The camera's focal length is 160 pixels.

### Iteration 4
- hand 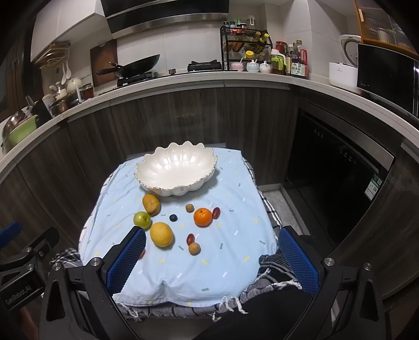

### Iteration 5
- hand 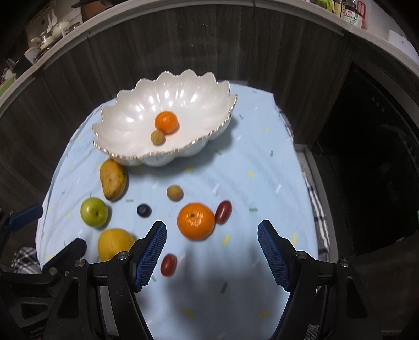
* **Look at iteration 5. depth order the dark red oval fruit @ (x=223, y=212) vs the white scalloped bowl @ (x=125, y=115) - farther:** white scalloped bowl
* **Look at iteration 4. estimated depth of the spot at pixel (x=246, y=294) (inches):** 9
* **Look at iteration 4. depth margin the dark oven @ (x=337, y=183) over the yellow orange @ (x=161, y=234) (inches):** 7
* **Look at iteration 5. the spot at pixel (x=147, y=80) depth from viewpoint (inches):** 13
